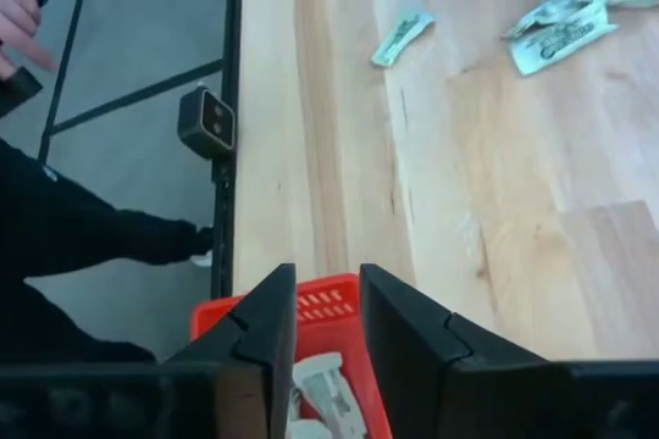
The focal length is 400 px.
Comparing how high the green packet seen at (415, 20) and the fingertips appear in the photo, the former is higher.
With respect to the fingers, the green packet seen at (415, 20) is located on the right.
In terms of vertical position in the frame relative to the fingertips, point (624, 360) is further down.
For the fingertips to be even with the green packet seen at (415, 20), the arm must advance 27 centimetres.
